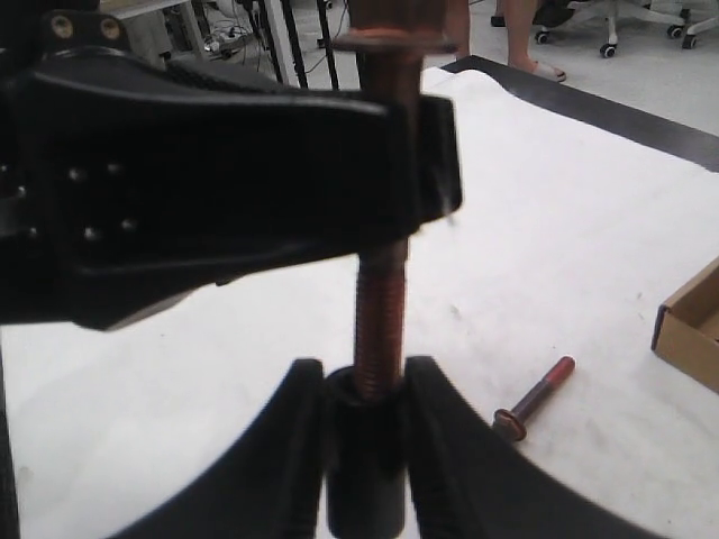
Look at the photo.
[INFO] proximity winner the spare bolt near (534, 398) vs the bench near (562, 225): spare bolt
[INFO] camera range gap the point at (485, 390) over the black sleeve near (365, 477) (inches): 9.8
[INFO] closer: the point at (682, 156) or the point at (502, 366): point at (502, 366)
[INFO] the point at (544, 440) distance from lens (inches): 12.7
[INFO] larger camera distance the point at (173, 358) or the point at (511, 404): point at (173, 358)
[INFO] depth to the point at (205, 412) (inches): 14.7
[INFO] the point at (502, 366) to the spare bolt near (534, 398) straight line (inches): 1.4
